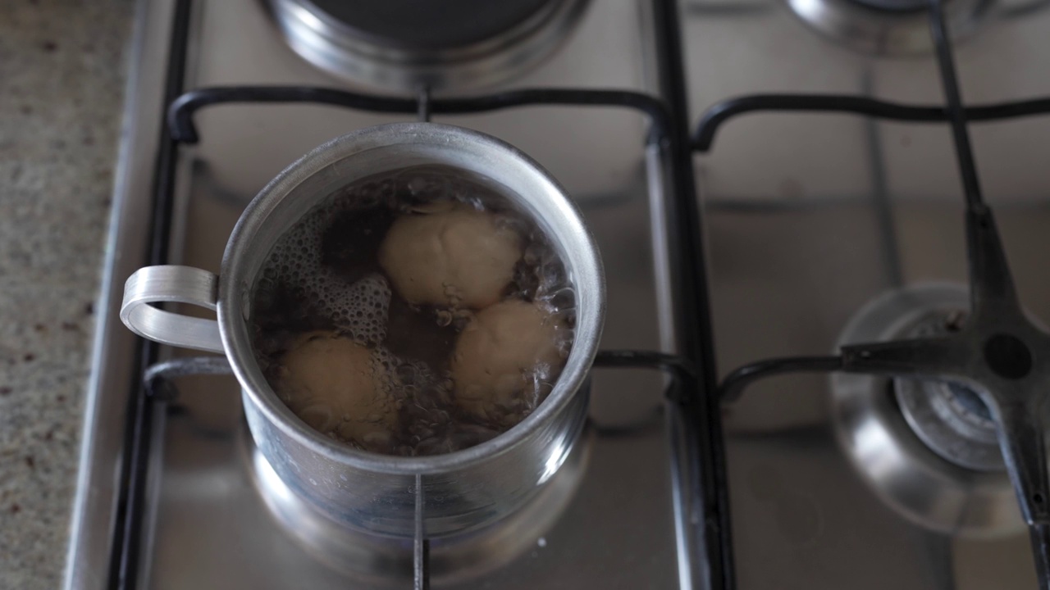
Who's closer to the camera, the burner ring at (906, 443) or the pot rim? -> pot rim
What's the minimum gripper opening that fits around the pot rim? I need it in meters. Number only. -> 0.136
Does the metal pot at (326, 459) measure less than 0.062 m from side to side? Yes or no? -> No
